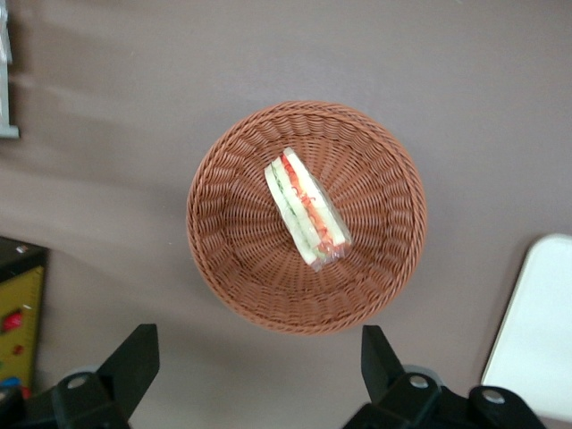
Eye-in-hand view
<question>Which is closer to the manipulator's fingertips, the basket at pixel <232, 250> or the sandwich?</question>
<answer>My pick is the sandwich.</answer>
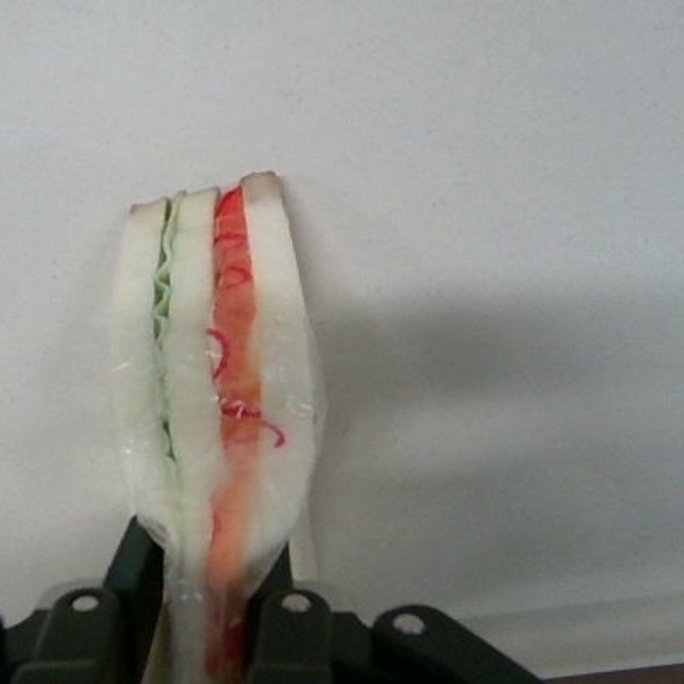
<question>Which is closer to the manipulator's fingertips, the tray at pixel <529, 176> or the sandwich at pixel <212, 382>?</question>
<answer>My pick is the sandwich.</answer>
